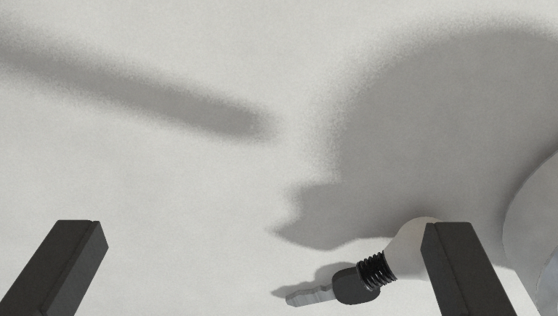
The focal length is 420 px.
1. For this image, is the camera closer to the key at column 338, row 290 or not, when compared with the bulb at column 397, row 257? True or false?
false
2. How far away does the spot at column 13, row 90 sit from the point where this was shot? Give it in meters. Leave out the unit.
0.129
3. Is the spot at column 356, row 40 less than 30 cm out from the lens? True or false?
true
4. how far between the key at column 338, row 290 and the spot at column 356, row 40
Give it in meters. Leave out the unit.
0.104
